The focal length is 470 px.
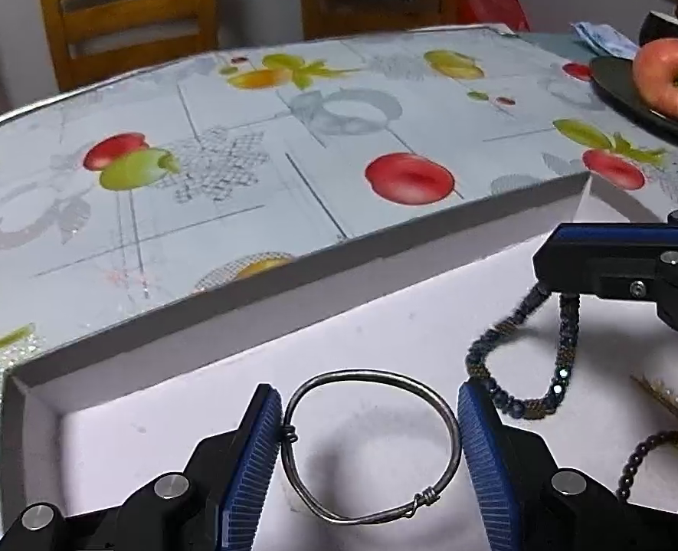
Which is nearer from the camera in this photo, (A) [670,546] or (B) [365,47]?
(A) [670,546]

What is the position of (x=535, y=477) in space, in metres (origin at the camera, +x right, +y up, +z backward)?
(0.037, -0.039, -0.079)

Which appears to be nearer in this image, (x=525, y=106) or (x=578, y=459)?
(x=578, y=459)

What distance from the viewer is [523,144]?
32.8 cm

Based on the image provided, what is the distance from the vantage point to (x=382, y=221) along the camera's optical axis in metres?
0.259

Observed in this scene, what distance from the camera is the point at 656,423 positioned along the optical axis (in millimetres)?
159

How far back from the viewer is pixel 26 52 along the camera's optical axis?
89.5 cm

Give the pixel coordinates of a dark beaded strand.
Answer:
(534, 355)

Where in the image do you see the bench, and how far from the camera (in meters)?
(220, 172), 0.295 meters

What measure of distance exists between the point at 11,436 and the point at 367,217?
8.10 inches

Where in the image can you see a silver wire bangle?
[373,451]

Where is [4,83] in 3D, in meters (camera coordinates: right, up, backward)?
(-0.873, 0.491, -0.916)

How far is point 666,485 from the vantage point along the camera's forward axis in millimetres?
139

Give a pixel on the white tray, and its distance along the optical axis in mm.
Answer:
[250,321], 183 mm

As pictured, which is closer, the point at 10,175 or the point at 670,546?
the point at 670,546

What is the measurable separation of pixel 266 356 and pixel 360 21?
41.99 inches

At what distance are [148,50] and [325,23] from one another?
421 mm

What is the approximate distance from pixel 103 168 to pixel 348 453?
10.37 inches

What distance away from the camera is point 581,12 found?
36.76 inches

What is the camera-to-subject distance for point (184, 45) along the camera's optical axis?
93.7 centimetres

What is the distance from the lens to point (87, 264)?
0.765 ft
